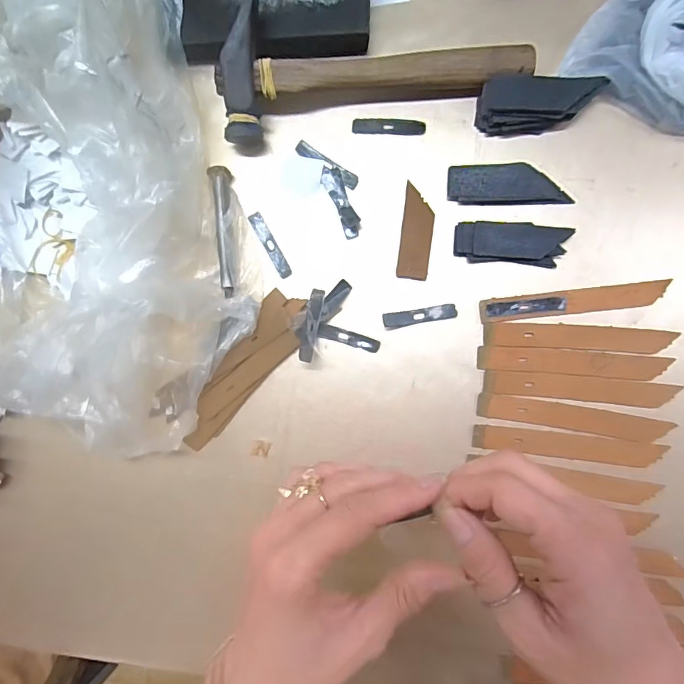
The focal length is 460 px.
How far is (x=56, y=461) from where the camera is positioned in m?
0.350

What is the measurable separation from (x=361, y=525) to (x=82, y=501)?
0.856ft

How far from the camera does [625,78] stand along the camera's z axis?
30.0 centimetres

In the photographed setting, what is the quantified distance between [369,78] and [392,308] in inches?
6.27

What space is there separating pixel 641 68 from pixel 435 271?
0.183 metres

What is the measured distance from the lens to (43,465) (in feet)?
1.156

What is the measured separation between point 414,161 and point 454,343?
13.3 cm

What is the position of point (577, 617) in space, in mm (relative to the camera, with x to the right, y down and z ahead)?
(91, 106, 175)

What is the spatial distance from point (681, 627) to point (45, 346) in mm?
452

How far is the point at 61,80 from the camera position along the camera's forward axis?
0.887ft

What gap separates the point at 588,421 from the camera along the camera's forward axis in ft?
1.028

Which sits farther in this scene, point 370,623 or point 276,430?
point 276,430

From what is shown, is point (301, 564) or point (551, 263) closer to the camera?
point (301, 564)

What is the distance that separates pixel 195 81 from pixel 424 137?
17.2 centimetres

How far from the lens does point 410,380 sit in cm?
32.8

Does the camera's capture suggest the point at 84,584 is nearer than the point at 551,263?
No

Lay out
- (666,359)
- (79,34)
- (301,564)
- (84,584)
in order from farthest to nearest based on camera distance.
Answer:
(84,584) → (666,359) → (79,34) → (301,564)

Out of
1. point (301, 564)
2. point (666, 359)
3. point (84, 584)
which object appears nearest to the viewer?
point (301, 564)

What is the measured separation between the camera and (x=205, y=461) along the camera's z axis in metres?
0.341

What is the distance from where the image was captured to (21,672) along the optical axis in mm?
474

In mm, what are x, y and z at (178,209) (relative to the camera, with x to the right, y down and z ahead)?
(-113, -92, 316)

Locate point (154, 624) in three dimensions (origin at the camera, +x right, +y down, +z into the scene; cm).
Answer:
(-14.2, 21.4, 34.5)

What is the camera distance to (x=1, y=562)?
14.33 inches
